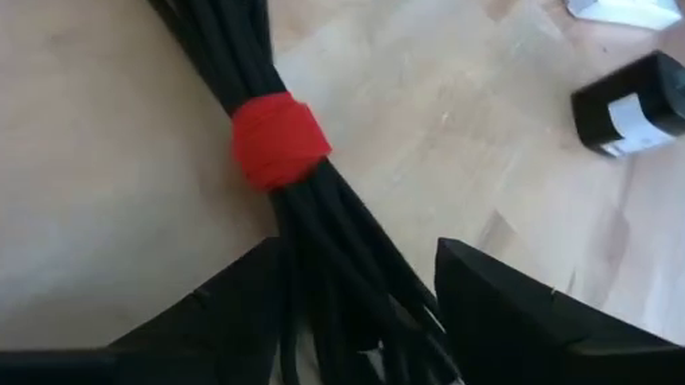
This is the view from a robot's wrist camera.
<question>I need the actual distance from the spot at column 338, row 3 to the spot at column 427, row 11, not the on-screen one. I need it in metres. A rough figure will do. Just the number.</question>
<answer>0.04</answer>
<question>Looking at this photo, what's the depth of the spot at column 598, row 304? I need it in metres. A rough figure will do. Just the number.</question>
<answer>0.17</answer>
<question>Checking: how far is the spot at column 154, row 89 from the spot at column 563, row 89? I need it in metres. A rough figure will do. Just the number.</question>
<answer>0.19</answer>
